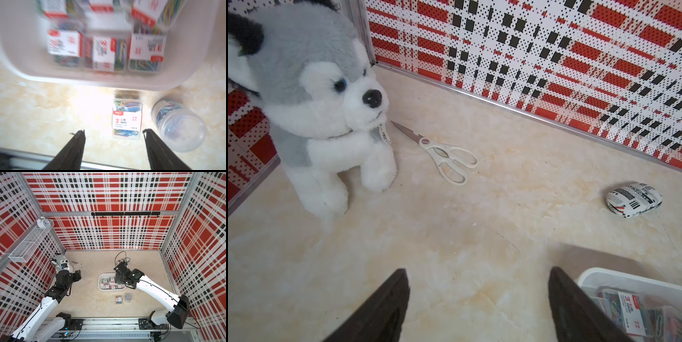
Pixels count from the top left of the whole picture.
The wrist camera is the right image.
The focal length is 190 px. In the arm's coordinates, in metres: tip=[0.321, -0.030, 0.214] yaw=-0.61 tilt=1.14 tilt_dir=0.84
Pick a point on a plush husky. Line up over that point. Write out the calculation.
Plush husky: pixel (320, 89)
Where the gripper would land: (437, 307)
Gap right in the image ≈ -0.136 m
Gap up in the image ≈ 0.133 m
Image right, in the arm's axes = (cos(yaw), sin(yaw)) = (cos(-0.61), sin(-0.61)) = (0.820, -0.573)
Image up, in the arm's axes = (-sin(yaw), cos(yaw)) = (0.573, 0.820)
Move = gap right × image right + gap up × image up = -0.136 × (0.820, -0.573) + 0.133 × (0.573, 0.820) = (-0.035, 0.187) m
Goal = tip + move = (0.321, -0.030) + (-0.035, 0.187) = (0.286, 0.157) m
Distance to move = √((-0.035)² + 0.187²) = 0.190 m
Lined up already (within 0.02 m)? 0.190 ≥ 0.02, so no
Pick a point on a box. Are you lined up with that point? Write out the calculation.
Box: pixel (644, 281)
Where the gripper would land: (437, 307)
Gap right in the image ≈ 0.292 m
Gap up in the image ≈ 0.031 m
Image right, in the arm's axes = (cos(yaw), sin(yaw)) = (cos(-0.61), sin(-0.61)) = (0.820, -0.573)
Image up, in the arm's axes = (-sin(yaw), cos(yaw)) = (0.573, 0.820)
Move = gap right × image right + gap up × image up = 0.292 × (0.820, -0.573) + 0.031 × (0.573, 0.820) = (0.257, -0.142) m
Goal = tip + move = (0.321, -0.030) + (0.257, -0.142) = (0.578, -0.172) m
Distance to move = √(0.257² + (-0.142)²) = 0.294 m
Lined up (within 0.02 m)? 0.294 ≥ 0.02, so no
